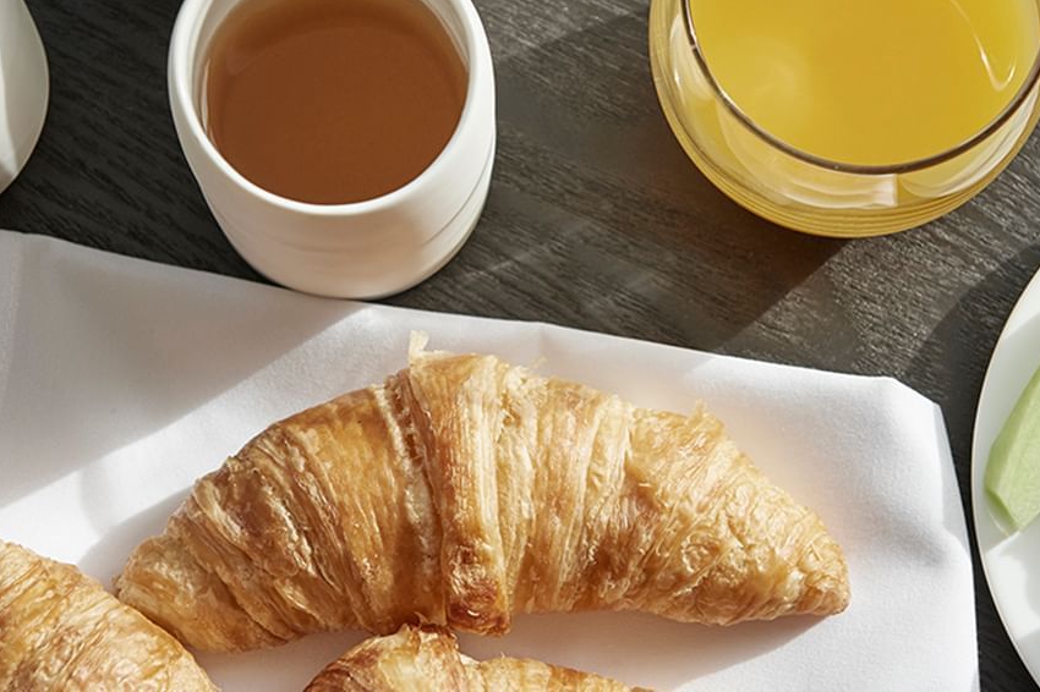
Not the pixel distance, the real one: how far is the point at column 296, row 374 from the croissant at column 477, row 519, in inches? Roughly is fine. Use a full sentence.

The point at column 296, row 374 and the croissant at column 477, row 519 are 2 in apart.

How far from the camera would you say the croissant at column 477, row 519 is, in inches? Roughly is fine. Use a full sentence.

The range from the camera to the croissant at column 477, row 519 is 18 in.

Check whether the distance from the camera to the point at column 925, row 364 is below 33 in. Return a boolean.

True

